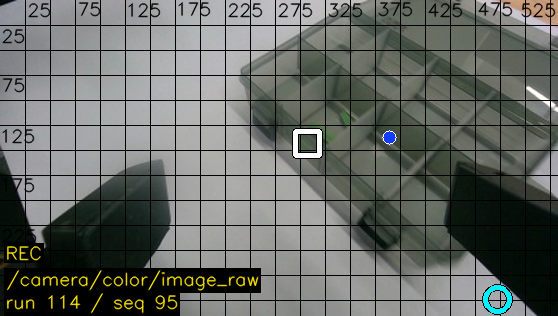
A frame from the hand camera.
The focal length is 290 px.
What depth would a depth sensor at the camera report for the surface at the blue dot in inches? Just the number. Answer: 9.1
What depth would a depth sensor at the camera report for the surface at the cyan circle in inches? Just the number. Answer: 7.1
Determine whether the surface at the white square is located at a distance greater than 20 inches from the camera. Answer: no
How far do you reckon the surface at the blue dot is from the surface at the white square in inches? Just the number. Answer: 2.9
